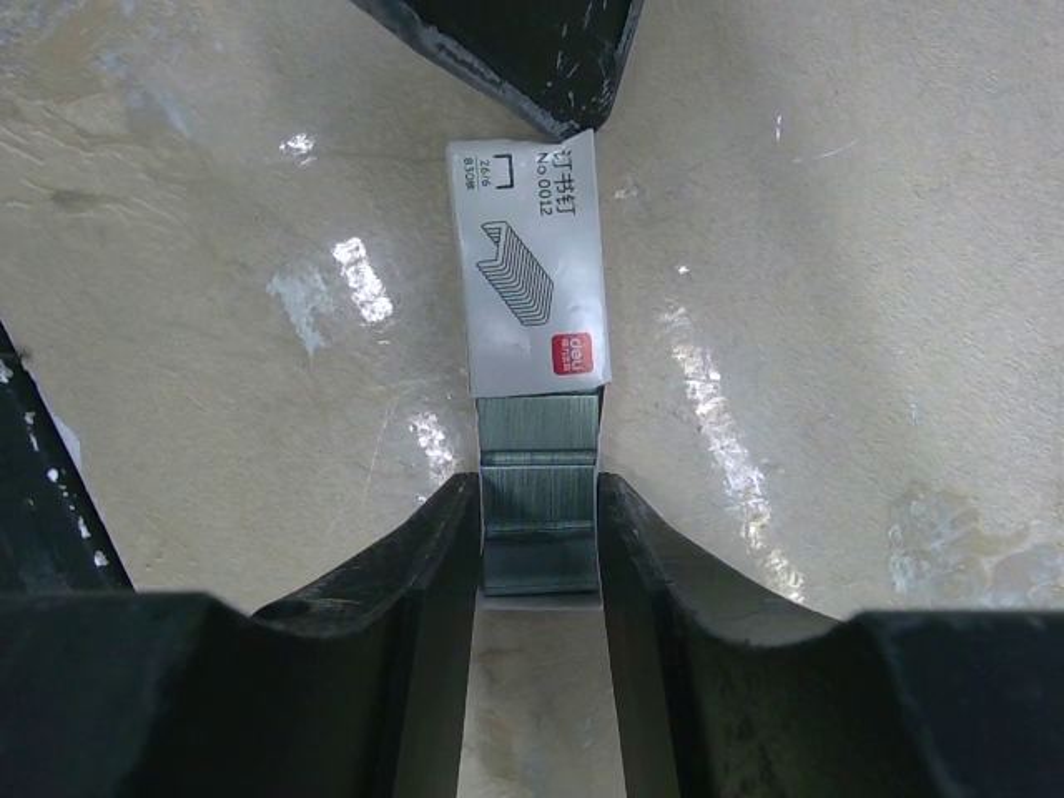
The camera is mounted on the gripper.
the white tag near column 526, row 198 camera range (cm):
13.4
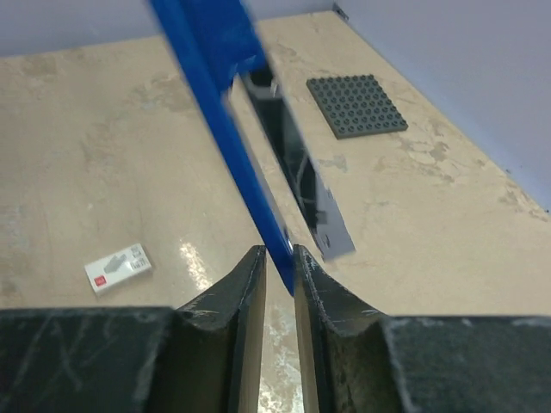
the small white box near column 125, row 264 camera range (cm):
32.6
